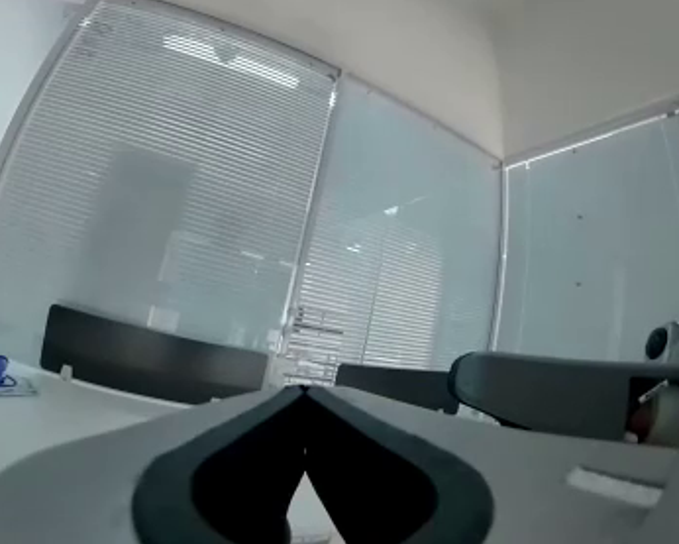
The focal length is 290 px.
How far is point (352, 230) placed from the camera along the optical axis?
1.273m

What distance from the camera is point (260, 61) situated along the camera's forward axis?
1.089 m

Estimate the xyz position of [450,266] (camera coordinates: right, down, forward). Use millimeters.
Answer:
(584, -26, 1533)

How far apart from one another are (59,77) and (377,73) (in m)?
1.464

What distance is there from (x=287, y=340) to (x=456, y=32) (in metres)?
2.267

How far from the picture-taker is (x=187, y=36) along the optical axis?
3.085 feet

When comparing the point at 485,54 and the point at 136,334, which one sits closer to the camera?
the point at 136,334

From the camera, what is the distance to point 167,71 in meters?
0.917

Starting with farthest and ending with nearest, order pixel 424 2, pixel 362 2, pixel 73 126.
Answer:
pixel 424 2, pixel 362 2, pixel 73 126

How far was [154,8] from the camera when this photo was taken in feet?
2.799

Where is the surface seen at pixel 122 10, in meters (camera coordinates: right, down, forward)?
(-0.923, -1.135, 0.796)

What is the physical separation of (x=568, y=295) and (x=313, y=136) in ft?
4.874

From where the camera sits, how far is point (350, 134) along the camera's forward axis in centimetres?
128.1

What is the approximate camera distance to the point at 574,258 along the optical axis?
135.7 cm

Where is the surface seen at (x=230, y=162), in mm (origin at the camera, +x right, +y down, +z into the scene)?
(-419, -426, 1047)

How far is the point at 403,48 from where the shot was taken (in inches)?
56.07

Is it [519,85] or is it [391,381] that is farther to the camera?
[519,85]

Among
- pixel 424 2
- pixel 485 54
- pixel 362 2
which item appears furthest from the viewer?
pixel 485 54

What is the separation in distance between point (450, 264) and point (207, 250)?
1.188 metres

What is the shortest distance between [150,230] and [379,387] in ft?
3.398

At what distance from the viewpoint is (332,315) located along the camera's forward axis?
4.025 feet

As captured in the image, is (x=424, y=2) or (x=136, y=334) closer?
(x=136, y=334)

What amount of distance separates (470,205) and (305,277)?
1.071 metres
